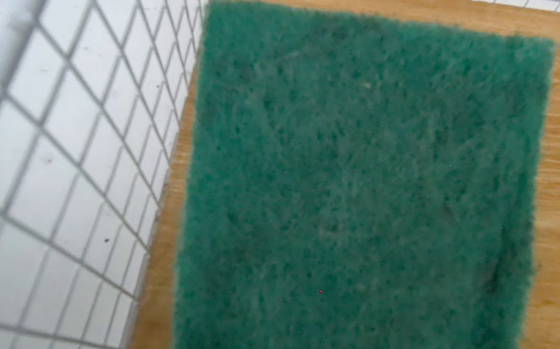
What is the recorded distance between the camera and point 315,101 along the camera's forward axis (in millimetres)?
78

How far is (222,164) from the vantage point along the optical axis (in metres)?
0.079

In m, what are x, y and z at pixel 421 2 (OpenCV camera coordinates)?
(0.057, -0.064, 0.164)

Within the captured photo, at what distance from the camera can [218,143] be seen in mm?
79

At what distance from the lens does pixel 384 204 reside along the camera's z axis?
76 millimetres

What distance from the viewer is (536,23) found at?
0.524ft

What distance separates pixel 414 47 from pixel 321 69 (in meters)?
0.018

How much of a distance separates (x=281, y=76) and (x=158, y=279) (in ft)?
0.222

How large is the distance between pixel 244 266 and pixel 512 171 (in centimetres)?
5.3

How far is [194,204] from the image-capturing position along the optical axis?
79mm

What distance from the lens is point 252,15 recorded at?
0.081m

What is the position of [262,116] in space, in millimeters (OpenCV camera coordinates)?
(-3, -10, 79)

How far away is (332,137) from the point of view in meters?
0.077

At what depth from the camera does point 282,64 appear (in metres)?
0.079

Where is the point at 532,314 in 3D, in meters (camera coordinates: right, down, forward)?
(0.074, 0.039, 0.113)

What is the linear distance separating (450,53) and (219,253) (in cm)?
5.6

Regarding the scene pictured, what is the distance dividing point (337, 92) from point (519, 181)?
38 mm

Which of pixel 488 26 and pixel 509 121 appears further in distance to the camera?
pixel 488 26

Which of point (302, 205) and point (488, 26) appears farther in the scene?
point (488, 26)
